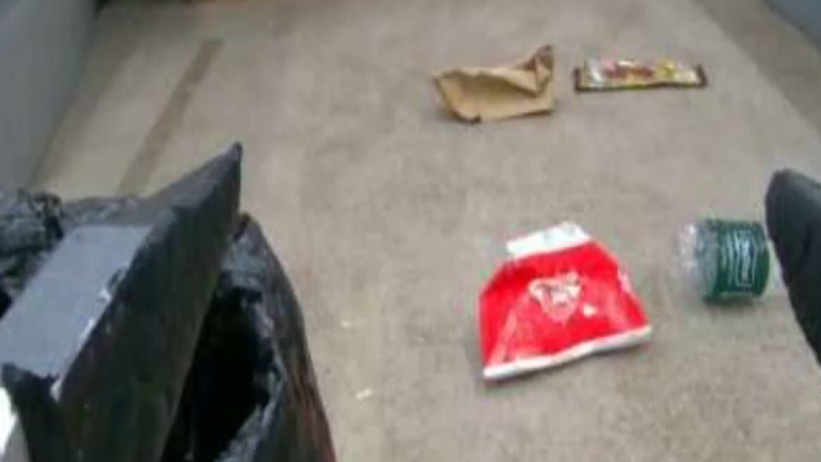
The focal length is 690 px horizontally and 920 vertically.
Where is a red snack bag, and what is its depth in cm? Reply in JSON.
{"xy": [559, 305], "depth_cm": 67.0}
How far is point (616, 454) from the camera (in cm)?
58.4
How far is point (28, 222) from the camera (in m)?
0.340
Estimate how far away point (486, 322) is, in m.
0.672
